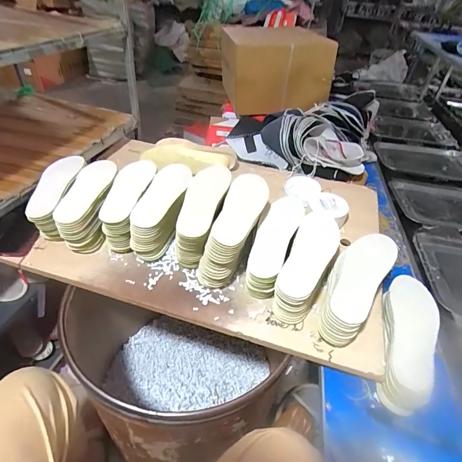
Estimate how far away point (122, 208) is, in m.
0.744
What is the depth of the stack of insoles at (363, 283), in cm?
64.1
